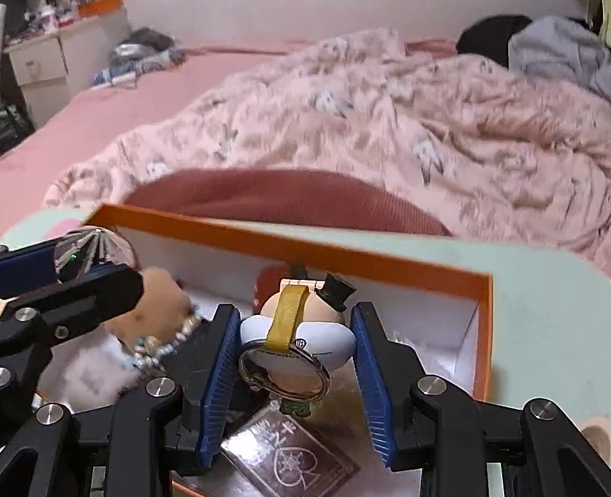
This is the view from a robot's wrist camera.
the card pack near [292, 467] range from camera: 14.6 cm
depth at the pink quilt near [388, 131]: 57.5 cm
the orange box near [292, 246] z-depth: 19.4 cm
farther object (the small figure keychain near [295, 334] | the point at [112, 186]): the point at [112, 186]
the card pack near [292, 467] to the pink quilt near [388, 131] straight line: 53.0 cm
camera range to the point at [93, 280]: 11.4 cm
